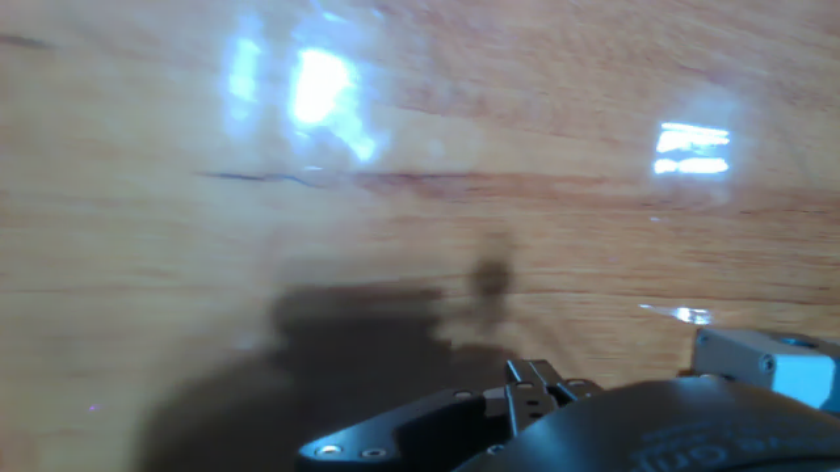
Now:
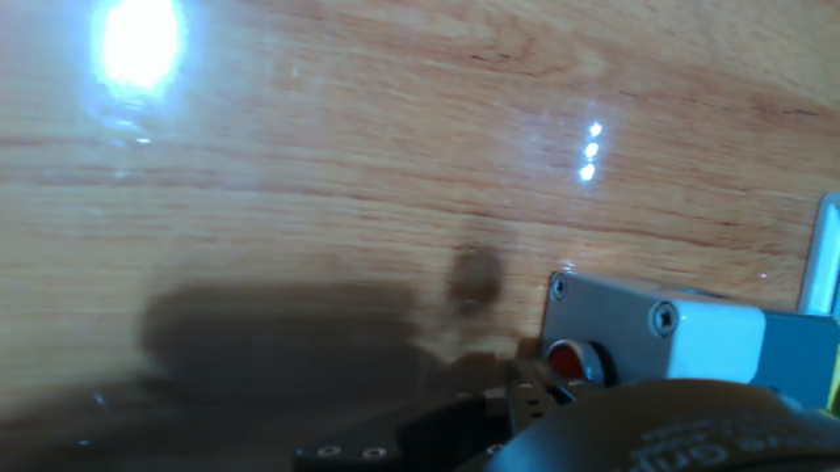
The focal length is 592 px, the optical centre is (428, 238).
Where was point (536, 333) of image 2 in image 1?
[688, 368]
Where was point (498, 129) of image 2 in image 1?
[659, 244]
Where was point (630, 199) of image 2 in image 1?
[750, 279]
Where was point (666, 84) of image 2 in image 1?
[772, 202]
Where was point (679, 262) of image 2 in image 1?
[787, 317]
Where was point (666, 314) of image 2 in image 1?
[769, 361]
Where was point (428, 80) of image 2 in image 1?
[616, 221]
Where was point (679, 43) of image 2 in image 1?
[781, 175]
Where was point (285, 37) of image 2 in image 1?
[539, 210]
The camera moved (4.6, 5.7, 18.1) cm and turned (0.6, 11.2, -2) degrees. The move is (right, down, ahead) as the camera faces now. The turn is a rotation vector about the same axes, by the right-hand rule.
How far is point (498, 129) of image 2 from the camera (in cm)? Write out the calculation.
Same point in image 1: (659, 244)
Lens distortion: small
Without the rotation = (659, 244) rotated by (-0.6, -11.2, 2) degrees = (533, 255)
Disparity in y = 255 - 129 = 126 px
Pixels from centre = 255 - 238 = 17 px
Depth = (focal length · move down - pixels from centre · move ahead) / disparity = (592 · 5.7 - 17 · 18.1) / 126 = (3374.4 - 307.7) / 126 = 3066.7 / 126 = 24.3 cm
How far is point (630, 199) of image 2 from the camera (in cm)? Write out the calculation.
Same point in image 1: (750, 279)
Lens distortion: small
Without the rotation = (750, 279) rotated by (-0.6, -11.2, 2) degrees = (612, 290)
Disparity in y = 290 - 199 = 91 px
Pixels from centre = 290 - 238 = 52 px
Depth = (focal length · move down - pixels from centre · move ahead) / disparity = (592 · 5.7 - 52 · 18.1) / 91 = (3374.4 - 941.2) / 91 = 2433.2 / 91 = 26.7 cm
